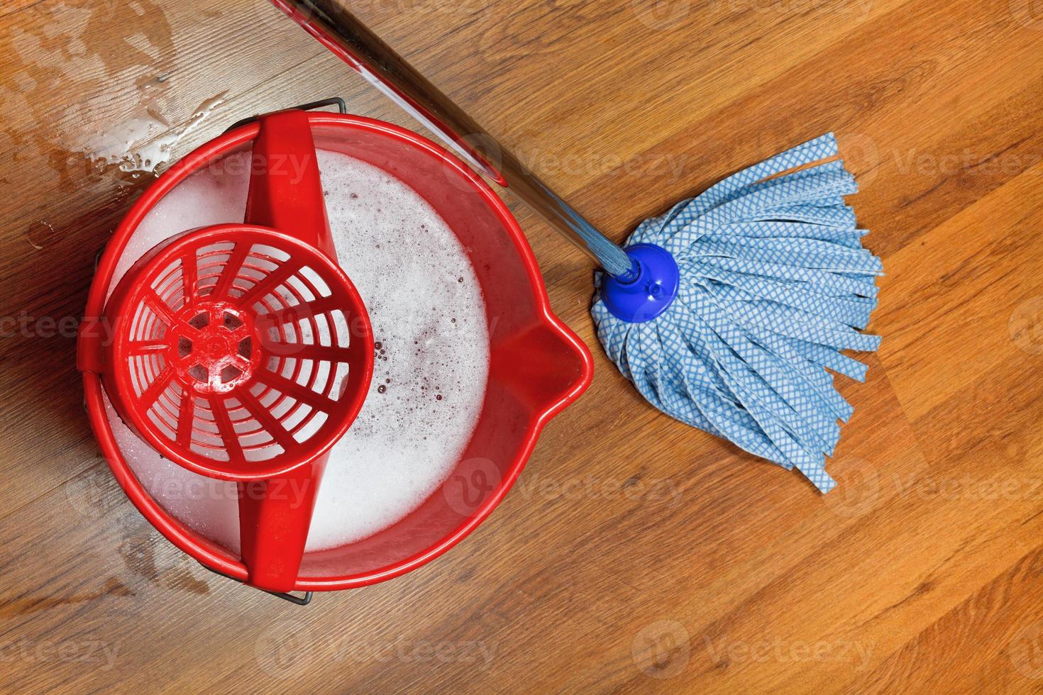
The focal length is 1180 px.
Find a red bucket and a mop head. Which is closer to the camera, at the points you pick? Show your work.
Red bucket: pixel (513, 346), depth ≈ 77.0 cm
Mop head: pixel (757, 308), depth ≈ 86.2 cm
Compare the depths: 77.0 < 86.2
Closer: red bucket
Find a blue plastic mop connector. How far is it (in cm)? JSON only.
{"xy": [645, 286], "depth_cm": 83.5}
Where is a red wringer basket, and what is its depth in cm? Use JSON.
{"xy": [246, 348], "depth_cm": 74.8}
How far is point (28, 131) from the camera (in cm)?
82.4
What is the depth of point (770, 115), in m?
0.899
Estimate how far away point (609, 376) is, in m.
0.883
